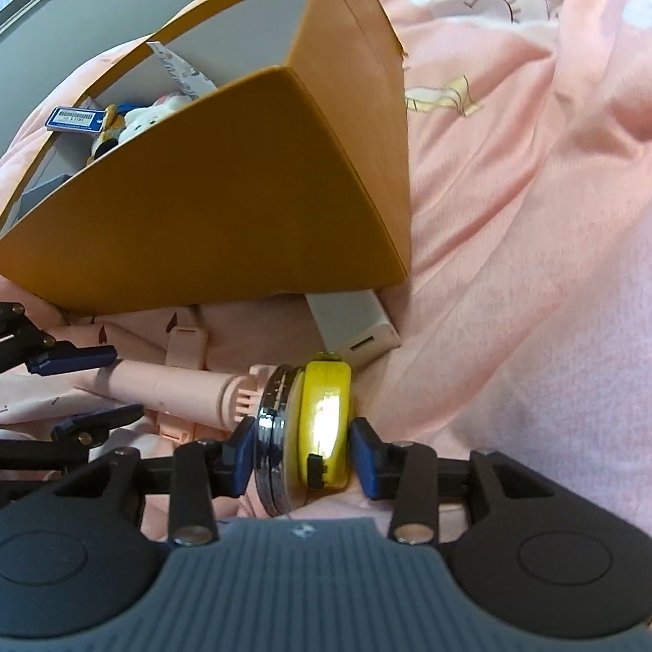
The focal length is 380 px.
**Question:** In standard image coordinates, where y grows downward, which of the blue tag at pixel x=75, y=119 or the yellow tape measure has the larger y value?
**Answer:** the yellow tape measure

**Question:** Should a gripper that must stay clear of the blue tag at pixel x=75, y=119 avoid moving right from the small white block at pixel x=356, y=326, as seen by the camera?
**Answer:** no

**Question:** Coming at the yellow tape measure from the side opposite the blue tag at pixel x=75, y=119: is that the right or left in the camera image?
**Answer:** right

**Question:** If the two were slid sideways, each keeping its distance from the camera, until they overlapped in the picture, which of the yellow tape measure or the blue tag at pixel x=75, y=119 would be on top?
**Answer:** the yellow tape measure

